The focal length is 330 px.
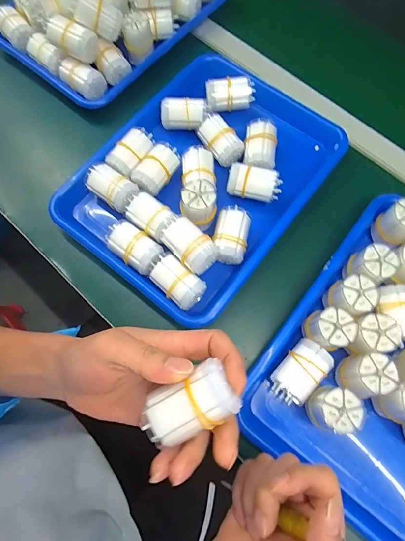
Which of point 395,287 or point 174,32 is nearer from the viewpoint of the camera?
point 395,287

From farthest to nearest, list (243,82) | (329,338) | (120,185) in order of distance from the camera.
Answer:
1. (243,82)
2. (120,185)
3. (329,338)

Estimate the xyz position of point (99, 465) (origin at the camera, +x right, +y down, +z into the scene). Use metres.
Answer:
(-0.131, 0.248, 0.426)

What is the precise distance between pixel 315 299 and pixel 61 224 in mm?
313

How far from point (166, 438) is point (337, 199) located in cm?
38.4

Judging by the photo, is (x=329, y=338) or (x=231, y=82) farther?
(x=231, y=82)

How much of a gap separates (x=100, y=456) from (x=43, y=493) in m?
0.100

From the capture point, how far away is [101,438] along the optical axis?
44.0 centimetres

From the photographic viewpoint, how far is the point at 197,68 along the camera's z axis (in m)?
0.469

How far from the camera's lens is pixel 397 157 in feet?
1.539

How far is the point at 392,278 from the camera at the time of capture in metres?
0.359

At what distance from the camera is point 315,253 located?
1.401 feet

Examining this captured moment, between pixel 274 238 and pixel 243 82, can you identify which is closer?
pixel 274 238

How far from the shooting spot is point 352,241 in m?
0.389

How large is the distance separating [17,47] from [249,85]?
0.354 metres

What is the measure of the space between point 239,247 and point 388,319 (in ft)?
0.544

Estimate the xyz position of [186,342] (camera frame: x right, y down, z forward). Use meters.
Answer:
(-0.012, 0.054, 0.249)

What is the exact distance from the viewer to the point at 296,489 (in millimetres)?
222

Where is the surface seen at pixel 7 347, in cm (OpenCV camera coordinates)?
(-17.0, 6.7, 29.1)

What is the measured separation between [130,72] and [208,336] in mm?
406

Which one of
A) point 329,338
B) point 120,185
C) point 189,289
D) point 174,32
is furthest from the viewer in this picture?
point 174,32

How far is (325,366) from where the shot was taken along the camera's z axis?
33.7 centimetres

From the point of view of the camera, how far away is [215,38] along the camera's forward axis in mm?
533
